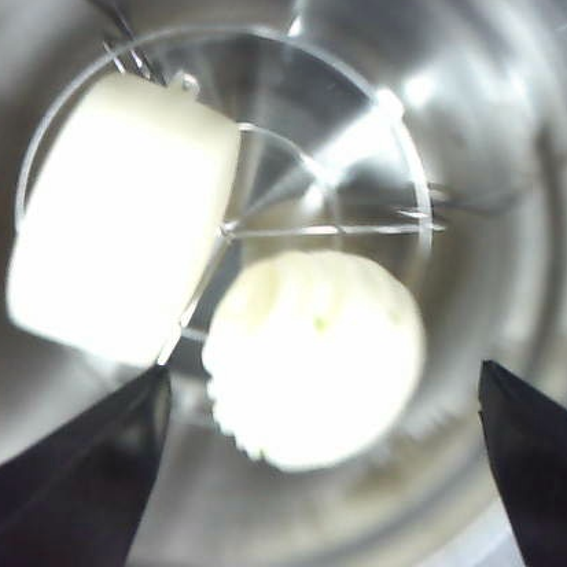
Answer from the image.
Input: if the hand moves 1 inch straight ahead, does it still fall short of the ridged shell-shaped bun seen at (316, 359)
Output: No.
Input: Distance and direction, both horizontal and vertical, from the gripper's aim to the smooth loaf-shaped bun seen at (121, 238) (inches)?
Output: 1.7 inches left; 0.9 inches up.
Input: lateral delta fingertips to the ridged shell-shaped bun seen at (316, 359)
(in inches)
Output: 0.1 inches left.
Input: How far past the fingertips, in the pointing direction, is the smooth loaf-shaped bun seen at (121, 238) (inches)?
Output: 0.7 inches.
